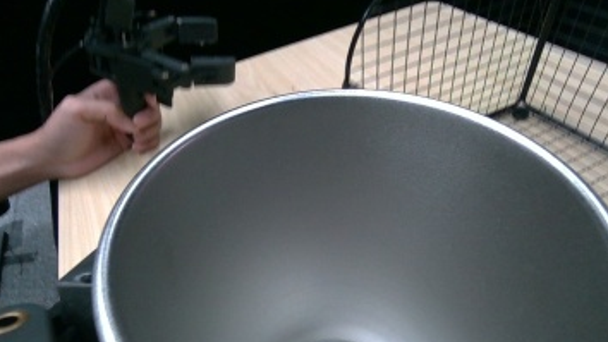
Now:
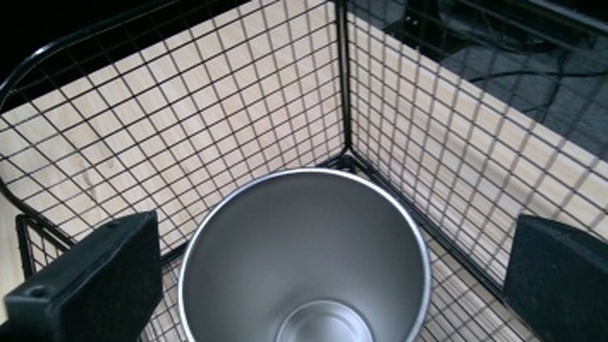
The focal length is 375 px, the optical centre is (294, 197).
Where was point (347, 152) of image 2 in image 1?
[519, 105]
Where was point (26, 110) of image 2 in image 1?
hidden
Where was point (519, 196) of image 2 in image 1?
out of view
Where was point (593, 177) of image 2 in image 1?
out of view
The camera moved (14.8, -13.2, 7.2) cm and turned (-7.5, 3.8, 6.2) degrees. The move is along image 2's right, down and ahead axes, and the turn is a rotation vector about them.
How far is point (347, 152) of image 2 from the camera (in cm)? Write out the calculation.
In image 1: (519, 105)
Lens distortion: small
Corrected for the turn = (519, 105) rotated by (7.5, -3.8, -6.2) degrees = (482, 32)
Parallax in x = 482 - 347 = 135 px
Pixels from centre = 482 - 294 = 188 px
Depth = (focal length · move right - pixels from centre · move ahead) / parallax = (375 · 14.8 - 188 · 7.2) / 135 = (5550 - 1353.6) / 135 = 4196.4 / 135 = 31.1 cm
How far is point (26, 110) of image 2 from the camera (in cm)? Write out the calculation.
In image 1: hidden, so can't triangulate
Depth ≈ 41.6 cm
